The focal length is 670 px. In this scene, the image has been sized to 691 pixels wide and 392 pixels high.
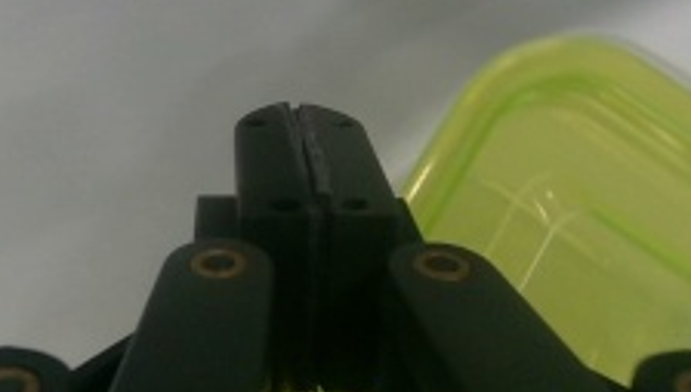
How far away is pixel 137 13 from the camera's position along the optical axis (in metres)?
0.14

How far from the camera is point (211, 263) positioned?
80 millimetres

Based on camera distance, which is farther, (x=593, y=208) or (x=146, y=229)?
(x=593, y=208)

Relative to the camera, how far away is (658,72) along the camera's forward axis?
0.17 metres

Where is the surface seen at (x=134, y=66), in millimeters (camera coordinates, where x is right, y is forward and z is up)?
(-47, 143, 29)

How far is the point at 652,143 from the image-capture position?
0.567 feet

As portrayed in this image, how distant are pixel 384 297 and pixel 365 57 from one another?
3.47 inches

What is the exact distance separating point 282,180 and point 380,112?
68 millimetres

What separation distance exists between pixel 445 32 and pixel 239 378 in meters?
0.12

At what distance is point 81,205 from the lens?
0.14 meters

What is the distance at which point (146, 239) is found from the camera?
14.0cm

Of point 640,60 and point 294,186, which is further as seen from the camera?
point 640,60

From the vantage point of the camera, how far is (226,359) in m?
0.06

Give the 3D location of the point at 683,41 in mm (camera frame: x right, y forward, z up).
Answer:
(82, 177, 38)

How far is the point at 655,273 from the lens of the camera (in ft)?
0.55

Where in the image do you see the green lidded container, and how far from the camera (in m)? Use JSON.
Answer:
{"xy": [658, 273], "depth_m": 0.169}

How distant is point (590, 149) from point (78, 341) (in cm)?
12.4

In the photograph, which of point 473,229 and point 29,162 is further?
point 473,229
